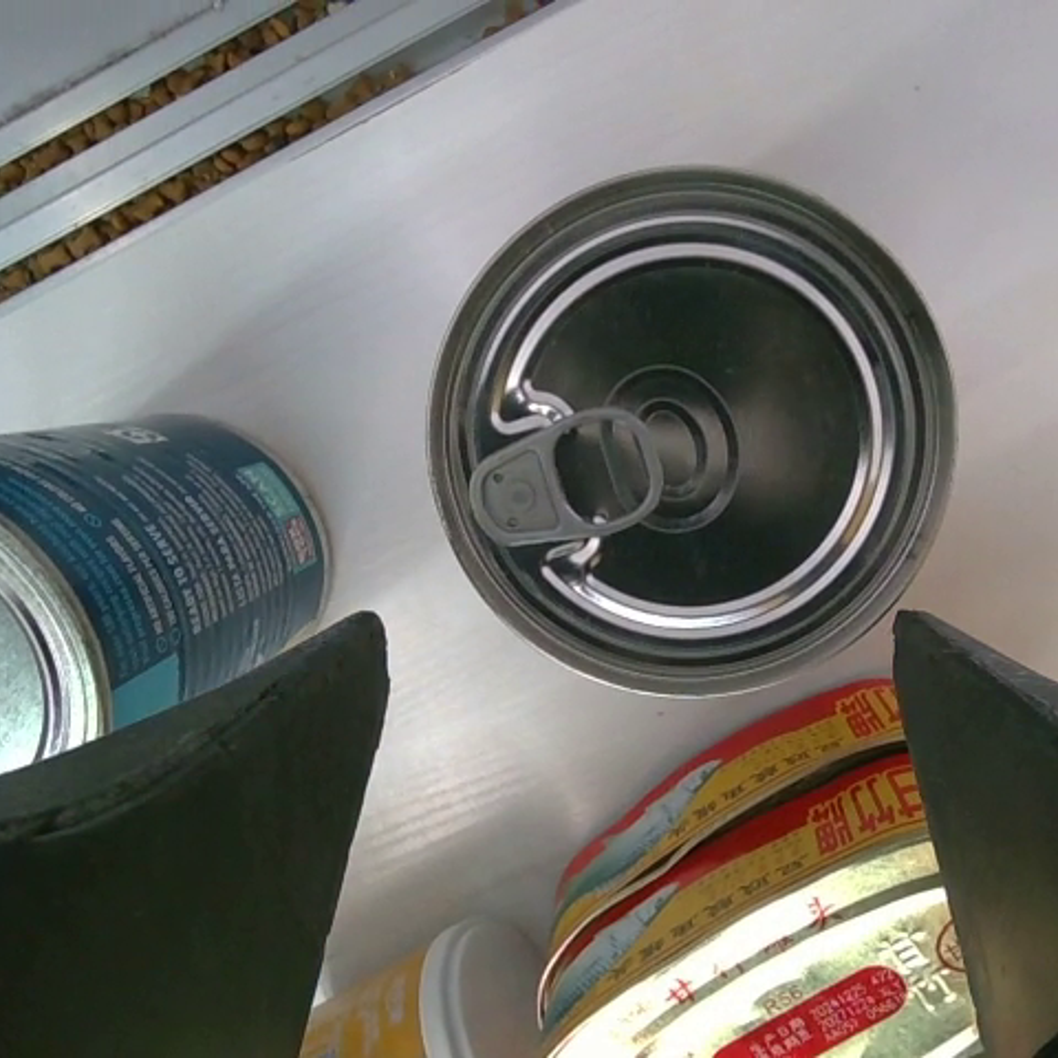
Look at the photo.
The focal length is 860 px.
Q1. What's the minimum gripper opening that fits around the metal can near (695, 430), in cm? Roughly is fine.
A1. 9 cm

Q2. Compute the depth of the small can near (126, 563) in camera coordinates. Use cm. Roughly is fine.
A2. 16 cm

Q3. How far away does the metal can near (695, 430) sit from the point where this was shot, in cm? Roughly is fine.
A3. 14 cm

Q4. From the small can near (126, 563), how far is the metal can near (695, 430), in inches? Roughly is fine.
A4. 4 in

